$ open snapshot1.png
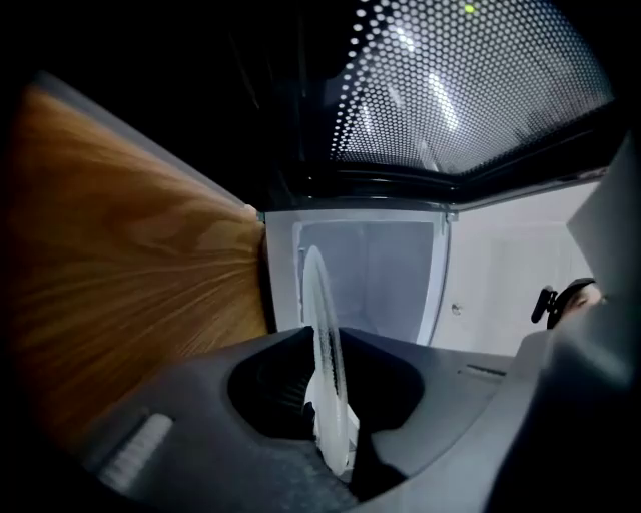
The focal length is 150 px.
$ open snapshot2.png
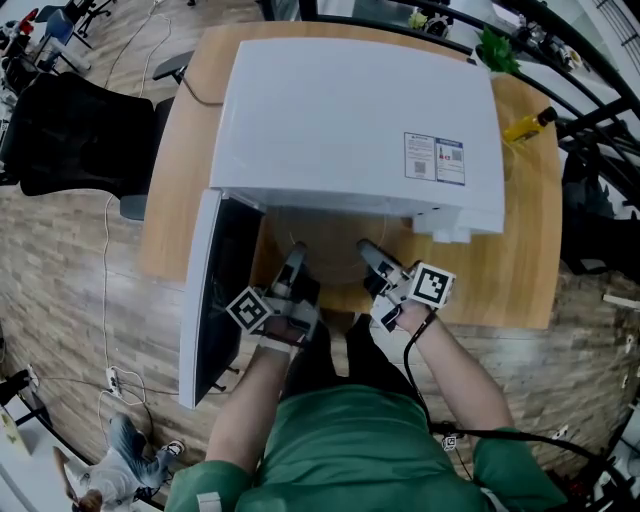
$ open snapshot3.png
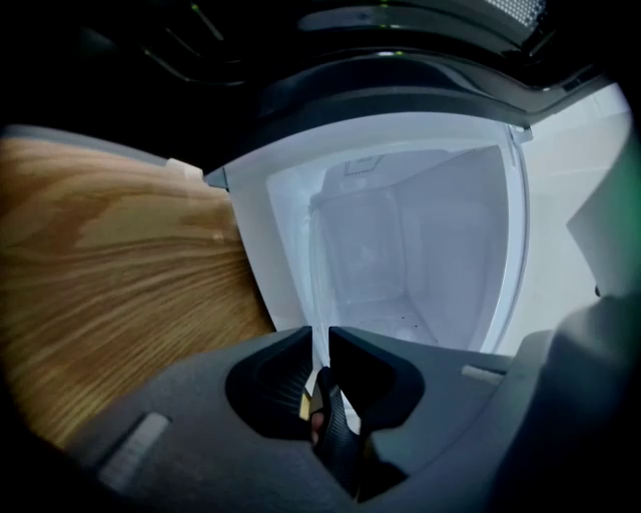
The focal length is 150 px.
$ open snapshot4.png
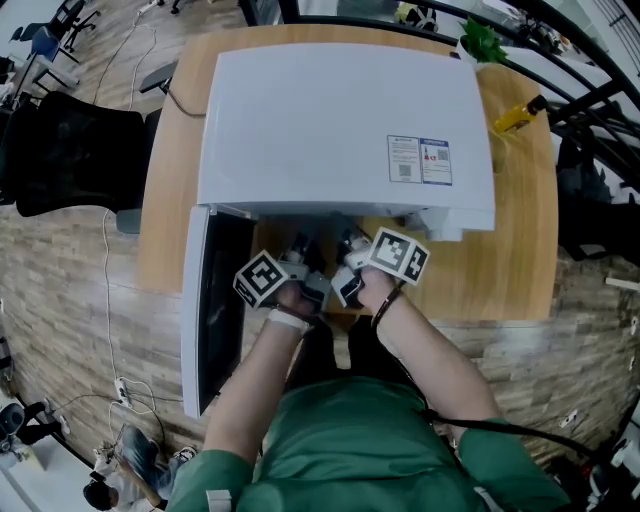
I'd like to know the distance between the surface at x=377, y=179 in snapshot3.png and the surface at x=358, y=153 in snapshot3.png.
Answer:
Approx. 23.6 cm
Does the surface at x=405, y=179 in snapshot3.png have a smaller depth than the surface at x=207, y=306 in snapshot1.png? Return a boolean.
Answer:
False
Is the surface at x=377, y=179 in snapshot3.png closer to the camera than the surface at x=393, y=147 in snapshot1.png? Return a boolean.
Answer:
False
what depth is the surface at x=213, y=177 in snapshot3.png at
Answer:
Approx. 6.8 cm
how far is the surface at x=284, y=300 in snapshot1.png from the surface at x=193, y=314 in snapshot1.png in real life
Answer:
Approx. 10.5 cm
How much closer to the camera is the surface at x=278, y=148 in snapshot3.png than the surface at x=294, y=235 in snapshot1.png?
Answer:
7.8 cm
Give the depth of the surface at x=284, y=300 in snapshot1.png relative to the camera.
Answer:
Approx. 16.2 cm
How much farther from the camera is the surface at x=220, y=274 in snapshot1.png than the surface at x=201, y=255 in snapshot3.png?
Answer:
2.1 cm
